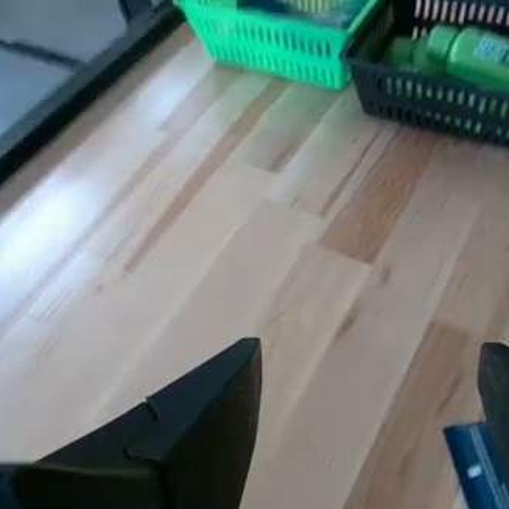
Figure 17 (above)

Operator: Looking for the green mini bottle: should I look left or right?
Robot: right
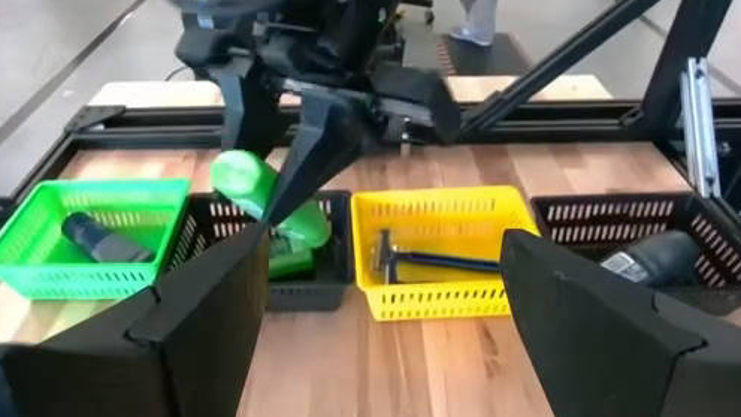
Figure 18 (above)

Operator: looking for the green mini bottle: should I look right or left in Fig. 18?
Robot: left
